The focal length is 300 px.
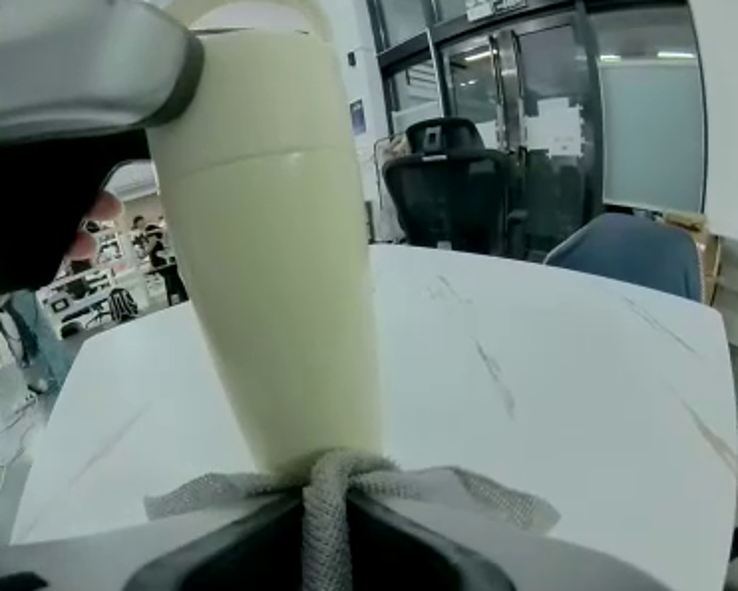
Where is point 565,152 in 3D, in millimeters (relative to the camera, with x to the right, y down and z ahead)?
(1807, -1347, 2495)

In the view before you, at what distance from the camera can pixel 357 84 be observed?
145.49 inches

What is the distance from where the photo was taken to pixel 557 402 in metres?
0.189

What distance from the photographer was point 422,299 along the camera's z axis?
0.388 m

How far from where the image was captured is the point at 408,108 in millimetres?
3694

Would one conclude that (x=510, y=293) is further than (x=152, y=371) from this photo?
Yes

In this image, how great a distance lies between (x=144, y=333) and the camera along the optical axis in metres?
0.393

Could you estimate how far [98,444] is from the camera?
16.3cm

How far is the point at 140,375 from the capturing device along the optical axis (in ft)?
0.888

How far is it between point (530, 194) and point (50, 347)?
4.371 m

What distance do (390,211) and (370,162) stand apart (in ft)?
2.411

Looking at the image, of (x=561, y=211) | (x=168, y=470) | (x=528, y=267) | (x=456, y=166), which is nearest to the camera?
(x=168, y=470)

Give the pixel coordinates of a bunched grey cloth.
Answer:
(331, 530)

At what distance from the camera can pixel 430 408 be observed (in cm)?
19.8

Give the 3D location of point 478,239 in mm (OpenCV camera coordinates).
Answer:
(464, -242, 1270)

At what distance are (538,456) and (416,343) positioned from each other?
0.153 metres

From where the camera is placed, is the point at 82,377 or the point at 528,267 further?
the point at 528,267

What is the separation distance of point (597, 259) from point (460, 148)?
0.655 metres
